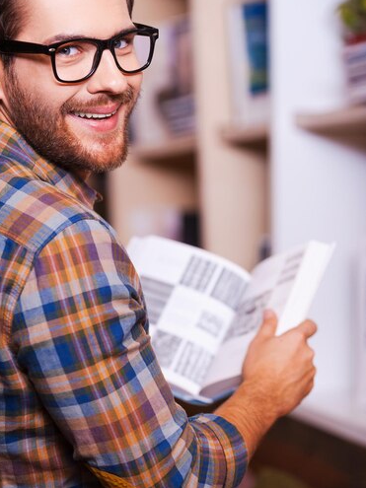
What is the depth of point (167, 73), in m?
2.59
